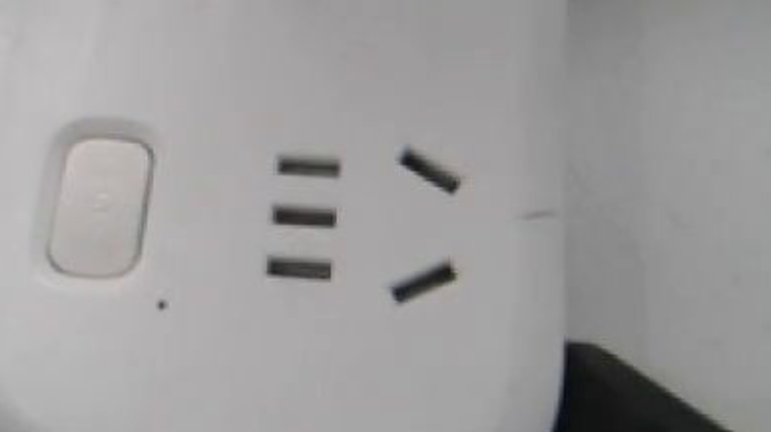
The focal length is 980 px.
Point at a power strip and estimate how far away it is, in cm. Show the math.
Pixel: (265, 287)
Opposite edges: (0, 139), (559, 142)
Span in the image = √((559 − 0)² + (142 − 139)²) = 559 px
Real span ≈ 6.8 cm
Distance from the camera = focal length × real span ÷ span in the image = 980 × 6.8 ÷ 559 = 11.9 cm
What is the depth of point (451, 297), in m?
0.109
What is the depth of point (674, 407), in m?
0.100
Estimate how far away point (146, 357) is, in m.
0.111
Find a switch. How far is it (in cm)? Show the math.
Pixel: (102, 198)
Opposite edges: (89, 278), (110, 140)
Span in the image = √((110 − 89)² + (278 − 140)²) = 140 px
Real span ≈ 1.7 cm
Distance from the camera = focal length × real span ÷ span in the image = 980 × 1.7 ÷ 140 = 11.9 cm
